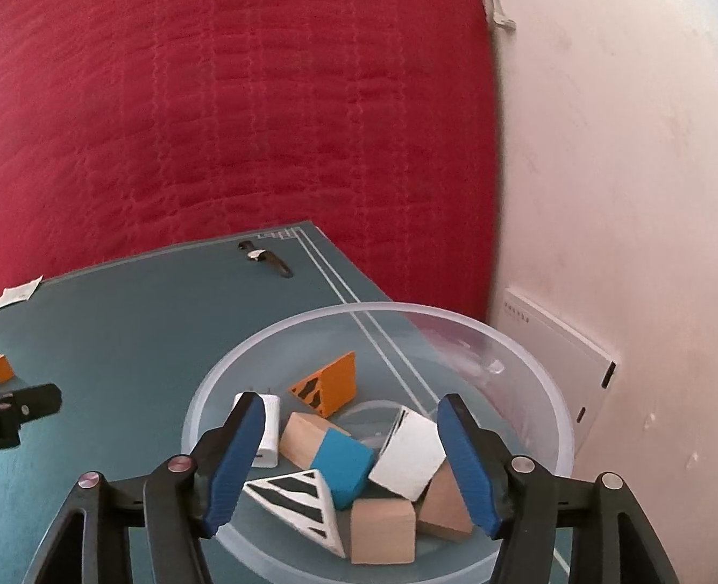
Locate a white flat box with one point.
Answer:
(558, 355)

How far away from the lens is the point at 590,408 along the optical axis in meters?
0.587

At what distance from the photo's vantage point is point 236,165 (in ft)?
1.936

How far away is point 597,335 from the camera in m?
0.582

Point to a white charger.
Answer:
(268, 430)

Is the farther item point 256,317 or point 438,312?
point 256,317

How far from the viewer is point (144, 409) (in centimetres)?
20.4

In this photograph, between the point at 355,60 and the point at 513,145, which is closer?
the point at 355,60

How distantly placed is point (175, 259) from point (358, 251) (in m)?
0.387

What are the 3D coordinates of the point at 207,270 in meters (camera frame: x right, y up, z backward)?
(-0.223, 0.034, -0.455)

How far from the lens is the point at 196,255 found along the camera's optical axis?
0.520 meters

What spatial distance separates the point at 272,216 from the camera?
64.9cm

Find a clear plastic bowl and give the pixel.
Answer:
(459, 321)

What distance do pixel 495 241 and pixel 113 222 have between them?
0.936 meters

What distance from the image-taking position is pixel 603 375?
0.552 m

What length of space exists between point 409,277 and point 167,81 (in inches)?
27.67

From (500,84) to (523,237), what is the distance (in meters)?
0.414

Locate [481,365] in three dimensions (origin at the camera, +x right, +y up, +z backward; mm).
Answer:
(92, -54, -235)

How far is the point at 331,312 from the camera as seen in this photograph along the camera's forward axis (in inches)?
10.54

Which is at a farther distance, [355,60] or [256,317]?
[355,60]
